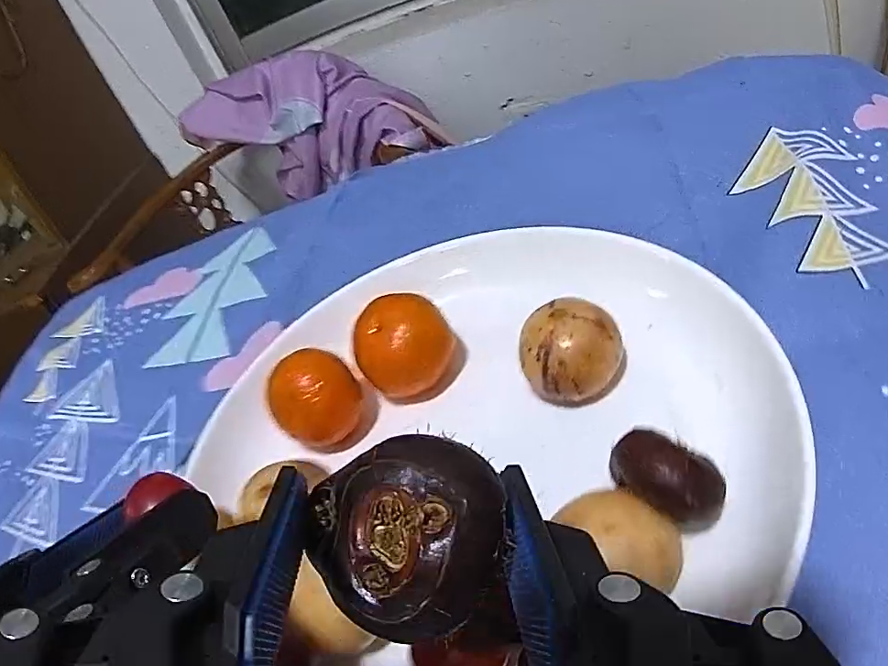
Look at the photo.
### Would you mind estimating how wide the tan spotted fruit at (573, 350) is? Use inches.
1.7 inches

